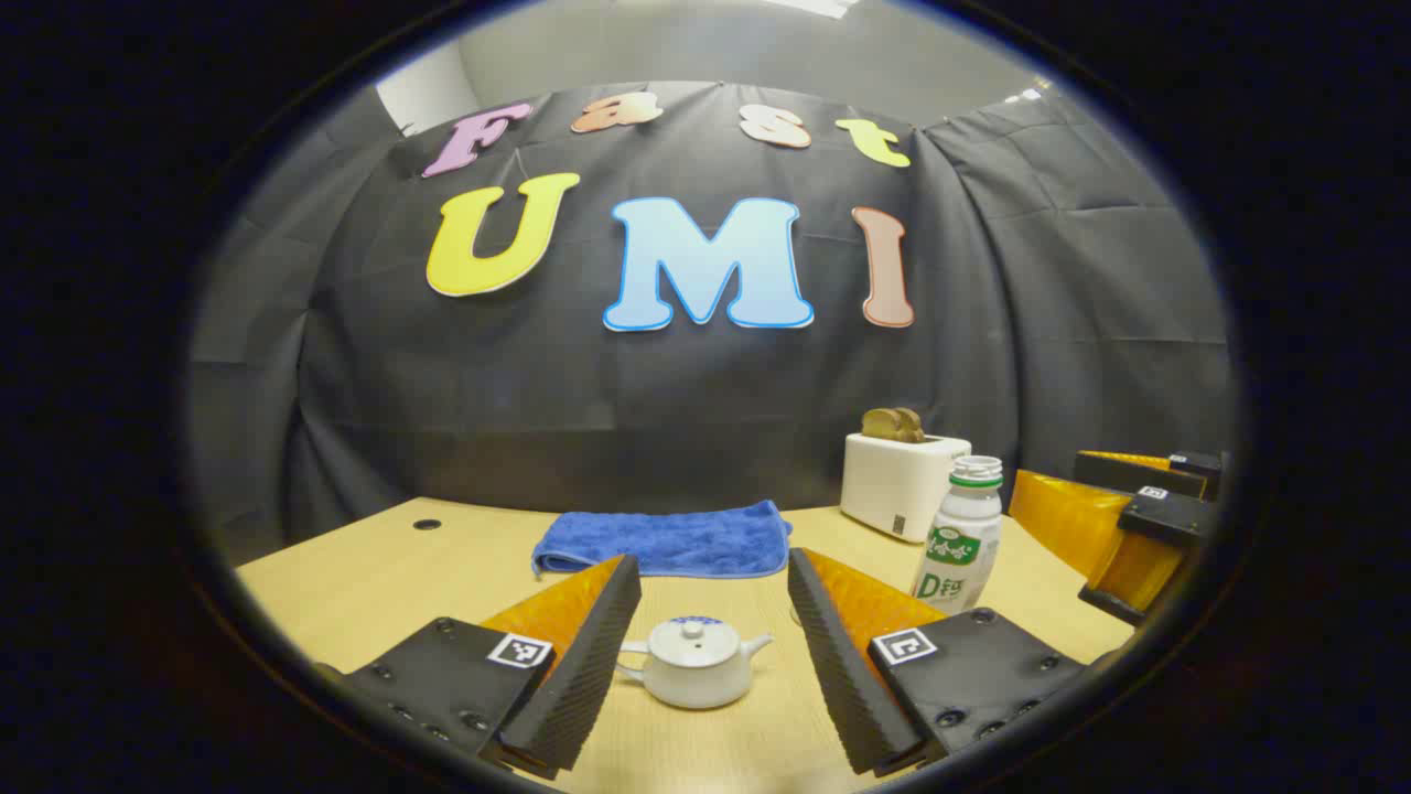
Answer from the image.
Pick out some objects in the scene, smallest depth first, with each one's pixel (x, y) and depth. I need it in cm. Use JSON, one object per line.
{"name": "white plastic bottle", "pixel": [960, 548], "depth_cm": 17.5}
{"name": "blue towel", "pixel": [751, 542], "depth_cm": 46.8}
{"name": "white toaster", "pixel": [896, 489], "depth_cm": 48.0}
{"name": "yellow letter U", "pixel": [453, 269], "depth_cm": 52.2}
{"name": "blue letter M", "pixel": [754, 239], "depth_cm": 62.8}
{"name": "brown letter I", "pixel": [886, 304], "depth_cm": 67.6}

